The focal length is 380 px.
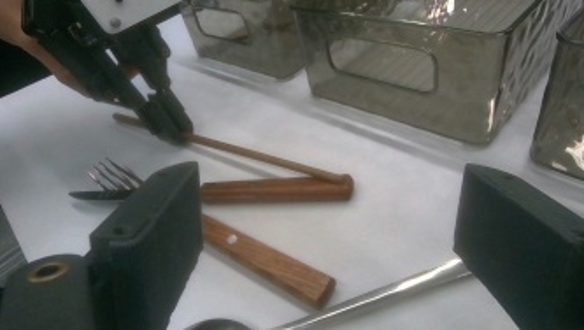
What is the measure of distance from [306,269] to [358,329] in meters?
0.036

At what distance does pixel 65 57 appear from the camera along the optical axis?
0.789 ft

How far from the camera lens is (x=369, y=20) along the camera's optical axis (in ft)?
0.762

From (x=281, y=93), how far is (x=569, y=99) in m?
0.214

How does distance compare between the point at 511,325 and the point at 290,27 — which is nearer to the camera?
the point at 511,325

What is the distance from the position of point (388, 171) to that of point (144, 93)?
27.3 cm

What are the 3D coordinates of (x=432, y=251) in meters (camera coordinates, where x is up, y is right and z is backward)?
(-0.044, 0.071, -0.193)

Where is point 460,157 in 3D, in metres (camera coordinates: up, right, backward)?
(0.005, 0.105, -0.236)

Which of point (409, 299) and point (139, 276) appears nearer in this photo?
point (139, 276)

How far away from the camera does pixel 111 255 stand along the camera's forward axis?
0.064 m

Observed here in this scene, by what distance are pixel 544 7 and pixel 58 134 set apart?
40.6 cm

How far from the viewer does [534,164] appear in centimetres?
22.0

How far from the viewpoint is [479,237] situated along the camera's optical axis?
0.092 metres

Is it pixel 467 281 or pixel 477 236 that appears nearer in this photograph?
pixel 477 236

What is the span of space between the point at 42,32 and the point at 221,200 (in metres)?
0.148

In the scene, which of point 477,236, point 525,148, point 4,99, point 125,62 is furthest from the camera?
point 4,99

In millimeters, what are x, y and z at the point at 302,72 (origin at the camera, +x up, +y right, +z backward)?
(86, 10, -355)

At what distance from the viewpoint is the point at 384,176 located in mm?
238

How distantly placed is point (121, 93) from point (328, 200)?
0.161 meters

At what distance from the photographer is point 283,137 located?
290 mm

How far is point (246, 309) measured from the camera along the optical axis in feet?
0.629

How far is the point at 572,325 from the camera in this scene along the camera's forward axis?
6.9cm

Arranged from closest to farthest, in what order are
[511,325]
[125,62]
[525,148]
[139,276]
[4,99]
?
[139,276], [511,325], [525,148], [125,62], [4,99]
